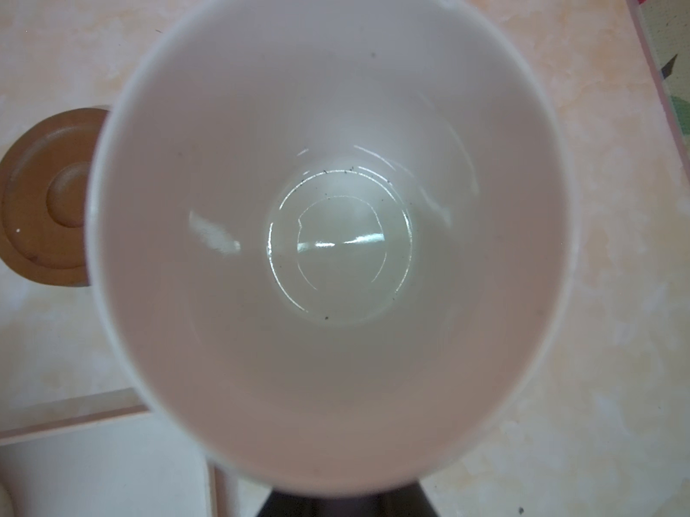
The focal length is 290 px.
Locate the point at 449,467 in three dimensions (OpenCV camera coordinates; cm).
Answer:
(5.9, 11.1, 16.8)

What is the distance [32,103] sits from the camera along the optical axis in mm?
202

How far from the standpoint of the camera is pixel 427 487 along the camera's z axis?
166 millimetres

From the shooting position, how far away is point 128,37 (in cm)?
21.3

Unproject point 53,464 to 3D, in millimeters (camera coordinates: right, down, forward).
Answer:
(-162, 107, 162)

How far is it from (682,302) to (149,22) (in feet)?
1.354

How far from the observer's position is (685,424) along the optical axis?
0.575 feet

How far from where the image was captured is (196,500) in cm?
16.1

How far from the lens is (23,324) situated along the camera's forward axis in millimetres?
177

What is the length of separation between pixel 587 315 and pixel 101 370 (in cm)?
29.9

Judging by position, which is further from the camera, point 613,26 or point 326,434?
point 613,26

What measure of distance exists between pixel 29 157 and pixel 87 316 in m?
0.104

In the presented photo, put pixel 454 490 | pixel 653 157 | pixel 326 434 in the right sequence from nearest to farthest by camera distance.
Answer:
pixel 326 434 → pixel 454 490 → pixel 653 157

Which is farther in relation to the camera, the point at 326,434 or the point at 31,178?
the point at 31,178

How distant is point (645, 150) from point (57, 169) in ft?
1.308

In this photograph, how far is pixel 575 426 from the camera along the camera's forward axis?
0.570 ft

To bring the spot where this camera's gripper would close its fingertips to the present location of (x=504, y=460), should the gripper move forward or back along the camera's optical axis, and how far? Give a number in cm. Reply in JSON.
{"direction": "forward", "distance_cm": 7.3}

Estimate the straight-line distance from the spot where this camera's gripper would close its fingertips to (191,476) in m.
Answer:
0.126

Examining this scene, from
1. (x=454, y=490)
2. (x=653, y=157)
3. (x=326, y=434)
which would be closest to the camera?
(x=326, y=434)

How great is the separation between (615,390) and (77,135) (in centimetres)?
36.9

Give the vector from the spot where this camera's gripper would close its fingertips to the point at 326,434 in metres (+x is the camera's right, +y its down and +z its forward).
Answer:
(-0.004, -0.009, -0.027)

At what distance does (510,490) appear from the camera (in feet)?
0.549

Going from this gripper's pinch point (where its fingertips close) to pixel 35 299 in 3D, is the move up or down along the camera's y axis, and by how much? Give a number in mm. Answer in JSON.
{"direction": "up", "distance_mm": 24}

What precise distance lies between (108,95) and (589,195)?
34.4 centimetres

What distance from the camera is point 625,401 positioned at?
17.6 cm

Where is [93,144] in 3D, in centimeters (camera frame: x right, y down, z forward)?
(-16.5, -7.0, 18.6)
